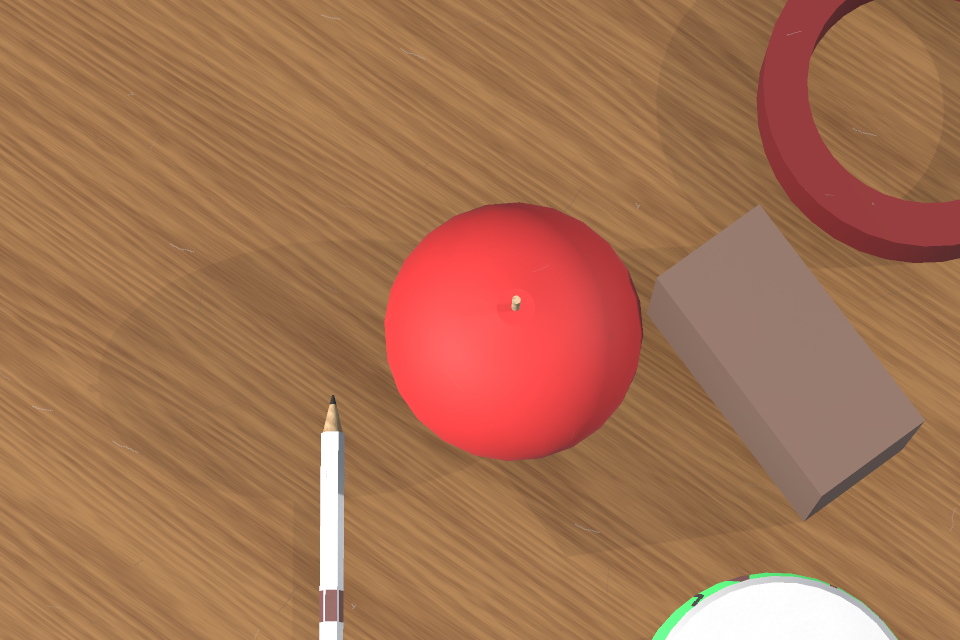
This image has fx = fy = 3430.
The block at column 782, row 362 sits 104 centimetres from the camera.
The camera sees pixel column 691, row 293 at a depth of 104 centimetres.
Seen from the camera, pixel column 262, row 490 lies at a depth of 108 centimetres.
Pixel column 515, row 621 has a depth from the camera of 107 centimetres.
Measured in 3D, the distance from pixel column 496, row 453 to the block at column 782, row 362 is 9 centimetres.
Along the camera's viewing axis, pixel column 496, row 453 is 104 centimetres out.
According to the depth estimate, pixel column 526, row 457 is 105 centimetres from the camera.
